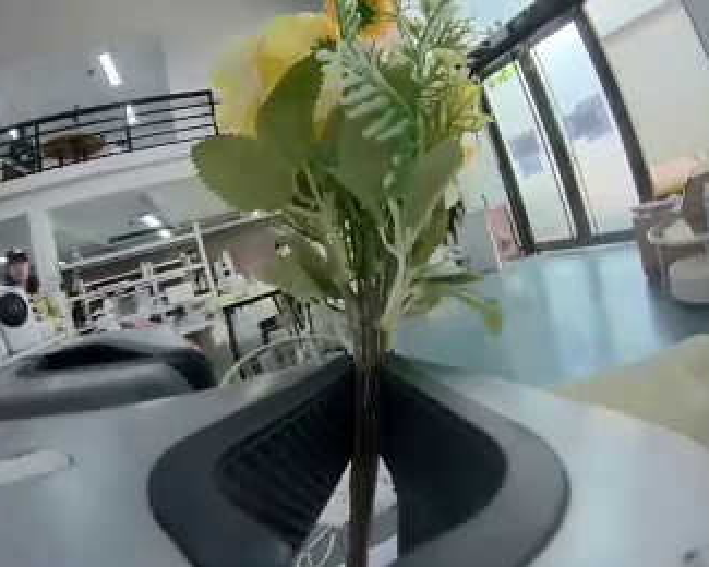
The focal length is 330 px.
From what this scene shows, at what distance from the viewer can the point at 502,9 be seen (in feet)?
8.741

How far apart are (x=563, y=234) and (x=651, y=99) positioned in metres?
1.747

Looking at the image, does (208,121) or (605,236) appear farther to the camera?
(208,121)

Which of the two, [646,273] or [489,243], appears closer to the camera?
[646,273]

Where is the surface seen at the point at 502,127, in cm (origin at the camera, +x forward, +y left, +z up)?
(346.0, -182.5, 183.9)

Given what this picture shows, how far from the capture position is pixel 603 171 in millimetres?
2658

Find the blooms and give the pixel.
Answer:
(347, 134)

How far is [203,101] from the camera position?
4257 millimetres

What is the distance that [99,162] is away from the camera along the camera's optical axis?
3.468 metres

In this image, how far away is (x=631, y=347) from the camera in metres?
1.441

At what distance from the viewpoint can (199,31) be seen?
398.8 centimetres

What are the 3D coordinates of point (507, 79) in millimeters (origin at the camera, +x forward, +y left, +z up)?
(3093, -1796, 2302)

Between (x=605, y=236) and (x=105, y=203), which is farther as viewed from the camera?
(x=105, y=203)

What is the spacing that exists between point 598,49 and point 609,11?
0.374 metres

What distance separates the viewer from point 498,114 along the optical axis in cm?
343.0

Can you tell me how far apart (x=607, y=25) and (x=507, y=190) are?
221.9cm

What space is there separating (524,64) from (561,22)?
0.631 meters

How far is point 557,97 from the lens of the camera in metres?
2.709
